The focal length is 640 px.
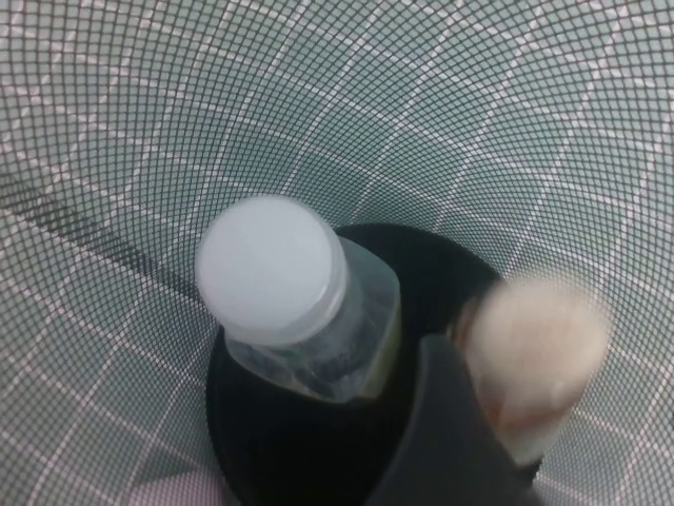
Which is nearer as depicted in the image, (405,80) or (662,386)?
(662,386)

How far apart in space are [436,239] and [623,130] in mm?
134

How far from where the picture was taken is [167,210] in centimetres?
40.7

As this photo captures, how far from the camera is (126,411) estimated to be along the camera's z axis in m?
0.38

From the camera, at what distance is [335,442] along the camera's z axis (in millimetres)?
346

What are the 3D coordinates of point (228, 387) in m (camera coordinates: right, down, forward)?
(-0.061, 0.069, 0.364)

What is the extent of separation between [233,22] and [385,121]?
129 mm

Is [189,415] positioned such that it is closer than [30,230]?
Yes

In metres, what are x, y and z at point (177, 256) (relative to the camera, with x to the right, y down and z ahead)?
(-0.098, -0.006, 0.398)

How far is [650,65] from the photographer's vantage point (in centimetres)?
39.5

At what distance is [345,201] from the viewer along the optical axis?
394 millimetres

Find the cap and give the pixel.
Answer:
[537,353]

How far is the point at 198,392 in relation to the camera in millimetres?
375

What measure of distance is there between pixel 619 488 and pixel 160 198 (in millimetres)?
314

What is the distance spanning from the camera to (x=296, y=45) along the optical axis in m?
0.43

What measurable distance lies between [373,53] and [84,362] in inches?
10.44

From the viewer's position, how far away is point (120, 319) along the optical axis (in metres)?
0.39

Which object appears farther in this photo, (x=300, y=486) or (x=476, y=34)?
(x=476, y=34)
